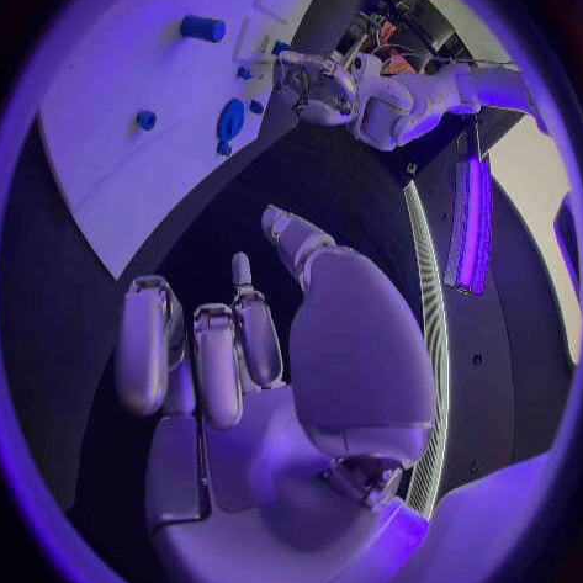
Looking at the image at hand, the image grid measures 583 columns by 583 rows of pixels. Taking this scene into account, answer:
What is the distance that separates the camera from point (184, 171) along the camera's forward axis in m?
0.188

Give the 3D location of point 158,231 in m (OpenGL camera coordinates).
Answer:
(-0.208, 0.076, -0.204)

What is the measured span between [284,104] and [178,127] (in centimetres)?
39.4

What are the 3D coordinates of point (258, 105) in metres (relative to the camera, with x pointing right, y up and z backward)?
(-0.061, 0.281, -0.234)

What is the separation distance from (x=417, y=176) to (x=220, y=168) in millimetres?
3111

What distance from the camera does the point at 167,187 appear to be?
0.557 ft

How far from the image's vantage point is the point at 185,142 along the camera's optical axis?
0.154m

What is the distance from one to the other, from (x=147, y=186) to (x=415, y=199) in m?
2.737

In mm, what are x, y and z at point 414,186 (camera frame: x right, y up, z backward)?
(1898, 1281, -1951)

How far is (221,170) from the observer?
30.2cm

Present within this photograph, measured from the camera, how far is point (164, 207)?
0.186 metres

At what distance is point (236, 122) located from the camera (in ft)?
0.683

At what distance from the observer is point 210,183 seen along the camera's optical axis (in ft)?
0.947

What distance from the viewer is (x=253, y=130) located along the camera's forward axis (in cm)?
30.9

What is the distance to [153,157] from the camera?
0.389ft
